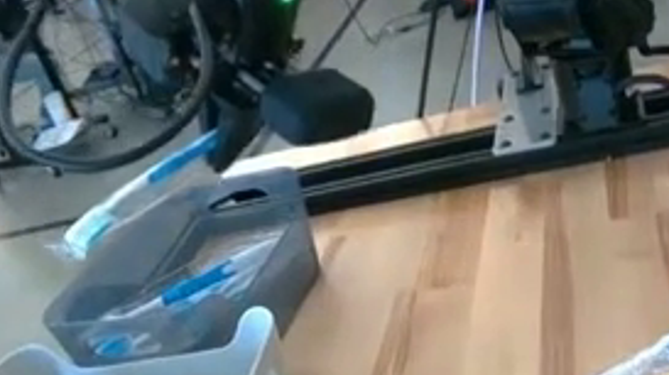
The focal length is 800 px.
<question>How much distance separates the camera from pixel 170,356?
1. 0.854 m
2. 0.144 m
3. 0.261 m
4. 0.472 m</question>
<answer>4. 0.472 m</answer>
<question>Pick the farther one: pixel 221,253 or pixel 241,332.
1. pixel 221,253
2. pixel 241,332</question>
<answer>1. pixel 221,253</answer>
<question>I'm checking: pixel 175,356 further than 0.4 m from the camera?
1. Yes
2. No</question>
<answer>1. Yes</answer>
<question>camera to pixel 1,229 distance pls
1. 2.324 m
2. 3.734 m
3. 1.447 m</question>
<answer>2. 3.734 m</answer>
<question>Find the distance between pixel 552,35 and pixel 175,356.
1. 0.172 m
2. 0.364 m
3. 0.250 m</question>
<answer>2. 0.364 m</answer>
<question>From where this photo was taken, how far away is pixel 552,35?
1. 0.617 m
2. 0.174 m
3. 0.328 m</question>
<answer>1. 0.617 m</answer>
